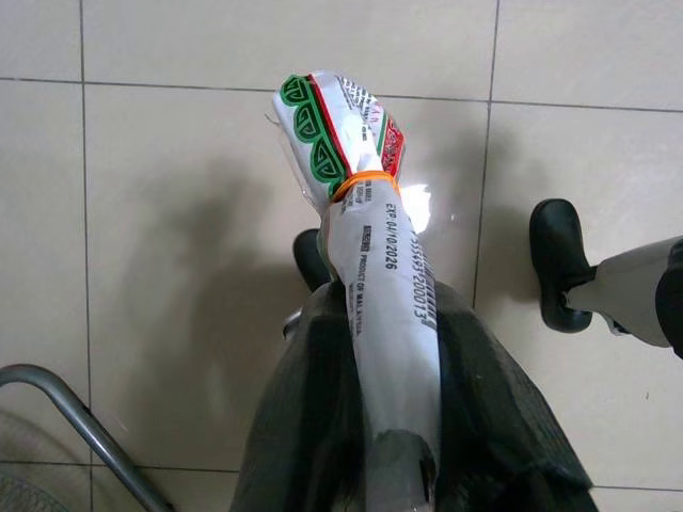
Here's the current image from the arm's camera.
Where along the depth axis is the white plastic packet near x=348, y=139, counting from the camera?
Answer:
11.7cm.
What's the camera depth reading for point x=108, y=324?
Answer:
63.0cm.
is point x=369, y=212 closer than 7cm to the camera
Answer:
No.
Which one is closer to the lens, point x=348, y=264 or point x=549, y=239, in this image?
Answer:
Point x=348, y=264.
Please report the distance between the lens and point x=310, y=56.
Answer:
59.7cm.
